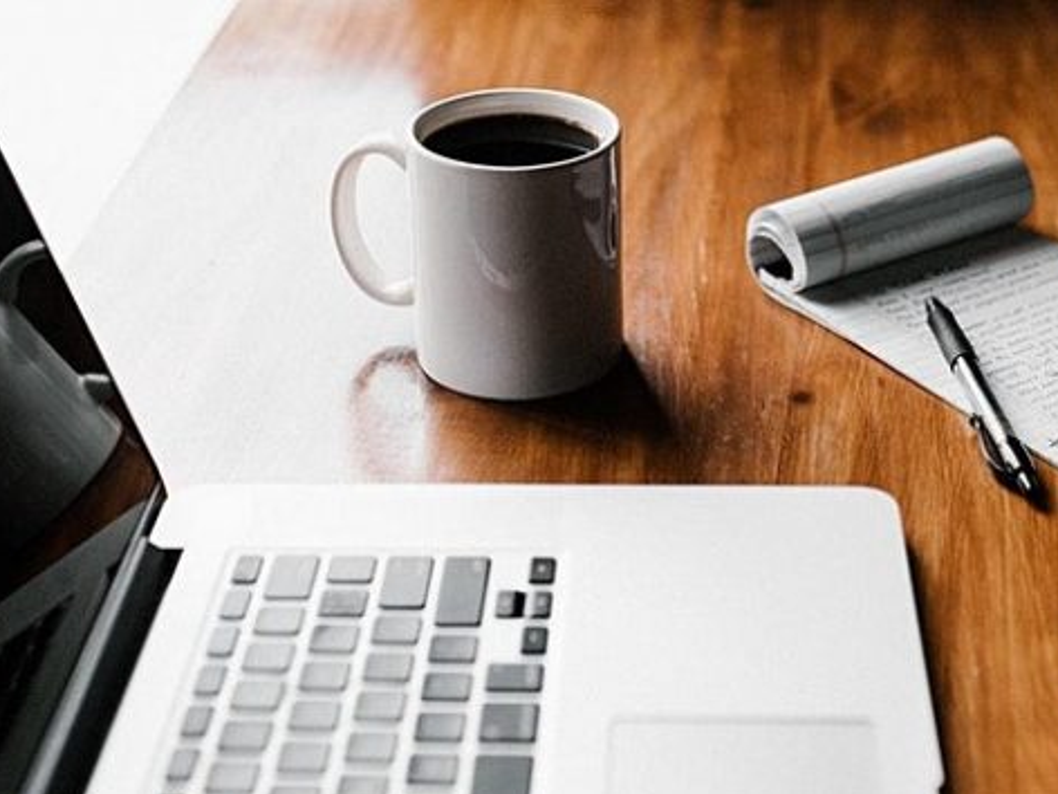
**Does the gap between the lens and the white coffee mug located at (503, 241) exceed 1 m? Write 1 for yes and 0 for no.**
0

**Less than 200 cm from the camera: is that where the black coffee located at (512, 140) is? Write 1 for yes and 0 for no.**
1

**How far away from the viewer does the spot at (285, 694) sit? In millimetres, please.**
741 mm.

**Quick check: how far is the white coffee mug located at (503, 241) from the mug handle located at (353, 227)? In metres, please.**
Roughly 0.08 m in a straight line.

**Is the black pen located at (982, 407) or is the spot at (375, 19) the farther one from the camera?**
The spot at (375, 19) is the more distant one.

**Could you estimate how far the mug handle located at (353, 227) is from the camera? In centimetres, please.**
Looks like 91 cm.

